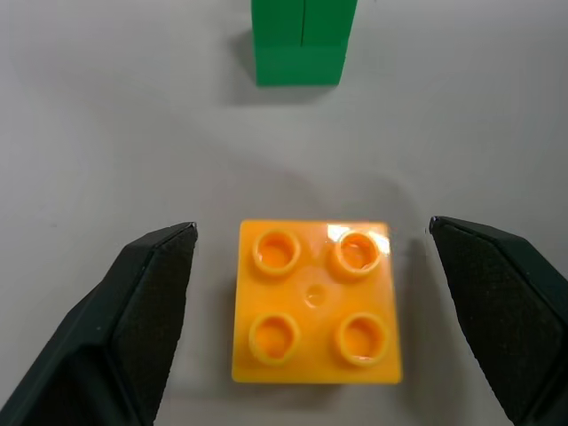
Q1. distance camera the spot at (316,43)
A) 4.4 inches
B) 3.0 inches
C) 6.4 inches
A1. A) 4.4 inches

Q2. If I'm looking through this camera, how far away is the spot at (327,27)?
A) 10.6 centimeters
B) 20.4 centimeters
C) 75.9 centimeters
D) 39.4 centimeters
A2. A) 10.6 centimeters

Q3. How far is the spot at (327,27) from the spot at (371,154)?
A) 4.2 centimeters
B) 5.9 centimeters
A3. A) 4.2 centimeters

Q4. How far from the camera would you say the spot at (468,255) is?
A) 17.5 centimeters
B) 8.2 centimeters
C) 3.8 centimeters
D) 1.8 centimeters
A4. B) 8.2 centimeters

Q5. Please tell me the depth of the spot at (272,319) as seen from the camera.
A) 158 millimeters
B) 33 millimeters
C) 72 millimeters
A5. C) 72 millimeters

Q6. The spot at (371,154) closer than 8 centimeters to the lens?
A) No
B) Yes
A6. A) No

